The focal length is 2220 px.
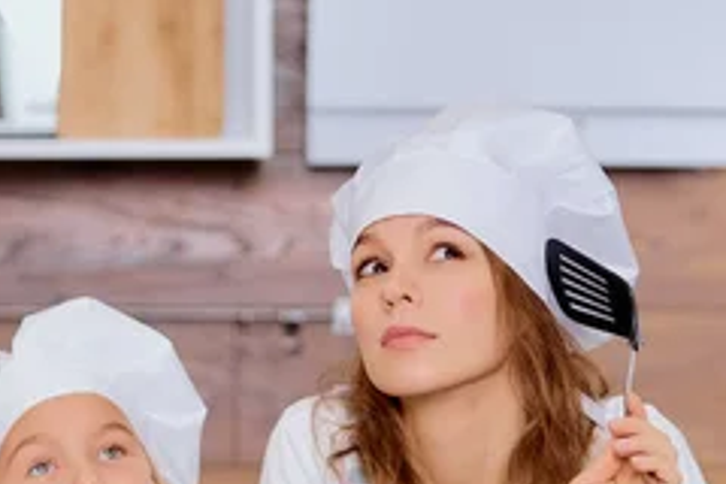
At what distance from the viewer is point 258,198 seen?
3.25m

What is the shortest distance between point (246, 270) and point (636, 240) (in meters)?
0.57

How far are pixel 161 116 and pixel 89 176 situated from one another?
29 centimetres

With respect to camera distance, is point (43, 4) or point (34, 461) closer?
point (34, 461)

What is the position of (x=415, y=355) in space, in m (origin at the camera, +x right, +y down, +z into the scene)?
(0.04, 0.10, 1.89)

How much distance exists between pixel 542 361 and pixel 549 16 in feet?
3.48

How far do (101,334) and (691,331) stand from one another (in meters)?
1.44

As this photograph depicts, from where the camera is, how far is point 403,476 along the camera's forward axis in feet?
6.44

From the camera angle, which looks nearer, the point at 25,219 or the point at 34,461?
the point at 34,461

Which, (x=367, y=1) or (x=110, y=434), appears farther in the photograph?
(x=367, y=1)

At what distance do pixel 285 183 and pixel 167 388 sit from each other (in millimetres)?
1195

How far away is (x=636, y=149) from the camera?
3.05 meters

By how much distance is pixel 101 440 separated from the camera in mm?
2003

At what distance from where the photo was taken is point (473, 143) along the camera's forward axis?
1956 millimetres

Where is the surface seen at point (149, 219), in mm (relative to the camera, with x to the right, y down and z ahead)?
(-314, -34, 3257)

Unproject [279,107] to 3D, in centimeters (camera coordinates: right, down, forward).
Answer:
(-12, -19, 321)

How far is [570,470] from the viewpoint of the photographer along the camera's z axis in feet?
6.43

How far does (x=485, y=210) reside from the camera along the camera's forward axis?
1.94m

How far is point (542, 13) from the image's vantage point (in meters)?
2.96

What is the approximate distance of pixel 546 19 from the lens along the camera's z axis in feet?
9.71

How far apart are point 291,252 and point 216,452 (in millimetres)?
313
